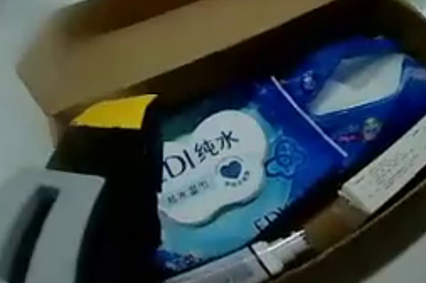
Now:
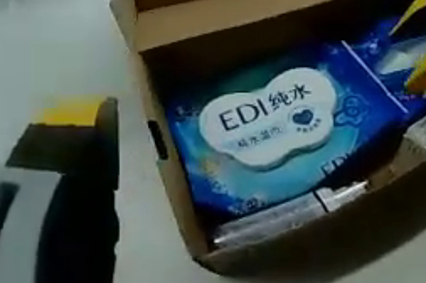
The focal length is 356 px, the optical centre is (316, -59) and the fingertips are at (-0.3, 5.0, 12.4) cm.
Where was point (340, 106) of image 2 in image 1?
[272, 154]
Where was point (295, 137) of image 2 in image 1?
[224, 192]
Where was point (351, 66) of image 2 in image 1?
[282, 107]
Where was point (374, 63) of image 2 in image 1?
[308, 101]
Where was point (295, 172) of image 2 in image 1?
[228, 228]
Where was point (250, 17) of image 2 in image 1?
[172, 61]
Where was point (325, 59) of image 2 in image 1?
[255, 99]
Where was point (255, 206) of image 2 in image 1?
[192, 262]
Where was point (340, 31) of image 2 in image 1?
[270, 65]
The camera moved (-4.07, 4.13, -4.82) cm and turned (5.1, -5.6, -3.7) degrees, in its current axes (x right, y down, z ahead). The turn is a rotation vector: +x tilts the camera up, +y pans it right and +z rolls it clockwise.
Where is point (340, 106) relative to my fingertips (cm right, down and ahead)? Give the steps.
Same point in image 1: (272, 154)
Lens distortion: too large to triangulate
Estimated depth ~ 25.7 cm
Right of the camera ~ 1.9 cm
Down from the camera ~ 12.9 cm
Offset = (right, down, depth) - fingertips = (1.9, 12.9, 25.7) - (-0.3, 5.0, 12.4) = (2.2, 7.9, 13.3) cm
Between the fingers? no
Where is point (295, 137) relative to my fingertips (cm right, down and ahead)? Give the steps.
Same point in image 1: (224, 192)
Lens distortion: too large to triangulate
Estimated depth ~ 23.1 cm
Right of the camera ~ -1.5 cm
Down from the camera ~ 14.3 cm
Offset = (right, down, depth) - fingertips = (-1.5, 14.3, 23.1) - (-0.3, 5.0, 12.4) = (-1.2, 9.3, 10.7) cm
Between the fingers? no
